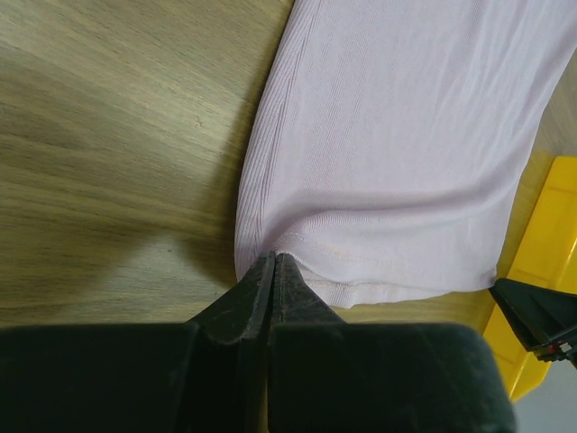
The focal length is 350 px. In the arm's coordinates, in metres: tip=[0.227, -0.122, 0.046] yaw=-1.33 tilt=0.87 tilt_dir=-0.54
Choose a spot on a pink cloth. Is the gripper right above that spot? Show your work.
Pink cloth: pixel (401, 108)
Where the gripper would land: (236, 239)
Error right in the image ≈ 0.133 m
Error up in the image ≈ 0.060 m
Image right, in the arm's axes = (cos(yaw), sin(yaw)) = (cos(-1.33), sin(-1.33)) = (0.238, -0.971)
Image up, in the arm's axes = (-sin(yaw), cos(yaw)) = (0.971, 0.238)
Move = error right * image right + error up * image up = 0.133 * (0.238, -0.971) + 0.060 * (0.971, 0.238) = (0.090, -0.115) m
Goal = tip + move = (0.227, -0.122) + (0.090, -0.115) = (0.317, -0.237) m
Distance to move = sqrt(0.090^2 + (-0.115)^2) = 0.146 m
Lined up (within 0.02 m)? 0.146 >= 0.02, so no
